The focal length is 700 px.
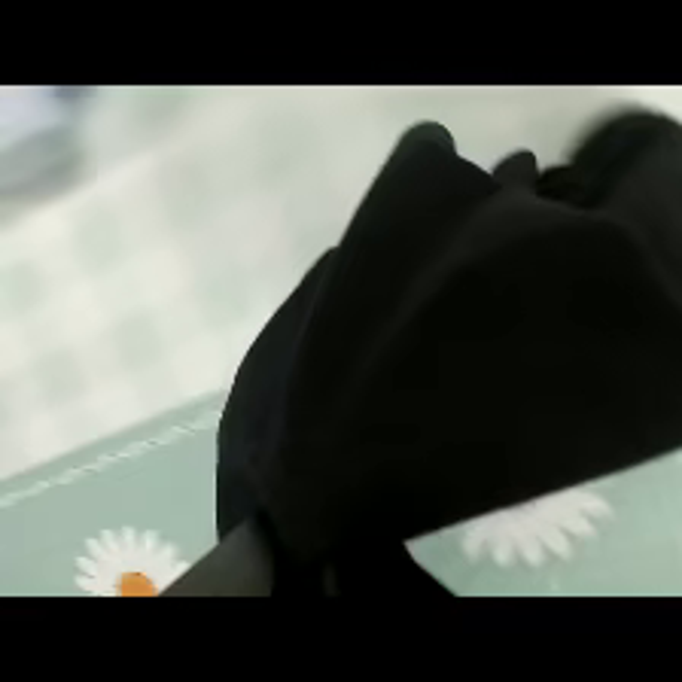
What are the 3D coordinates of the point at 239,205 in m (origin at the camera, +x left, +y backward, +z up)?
(0.041, -0.503, 0.125)

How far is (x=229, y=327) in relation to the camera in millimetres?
526

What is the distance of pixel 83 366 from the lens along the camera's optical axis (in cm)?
57.2

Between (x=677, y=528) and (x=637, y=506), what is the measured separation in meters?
0.03

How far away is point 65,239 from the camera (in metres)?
0.55

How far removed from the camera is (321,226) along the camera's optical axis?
1.603 feet

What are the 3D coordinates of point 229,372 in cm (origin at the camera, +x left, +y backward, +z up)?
(5.1, -53.5, 0.5)

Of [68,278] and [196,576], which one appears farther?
[68,278]

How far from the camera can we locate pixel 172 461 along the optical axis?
0.57 metres

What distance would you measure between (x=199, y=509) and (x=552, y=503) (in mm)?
272

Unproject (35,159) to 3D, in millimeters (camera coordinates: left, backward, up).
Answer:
(203, -544, 171)

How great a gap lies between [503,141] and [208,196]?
207 millimetres

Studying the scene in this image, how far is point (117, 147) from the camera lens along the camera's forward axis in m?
0.52

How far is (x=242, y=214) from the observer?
0.50m

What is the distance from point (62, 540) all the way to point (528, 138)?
0.50 metres

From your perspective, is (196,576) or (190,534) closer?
(196,576)

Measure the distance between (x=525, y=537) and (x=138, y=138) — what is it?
40.4 cm

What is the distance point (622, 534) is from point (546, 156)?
10.09 inches

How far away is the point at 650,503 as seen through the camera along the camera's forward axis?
0.47m

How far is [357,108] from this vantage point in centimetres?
46.2
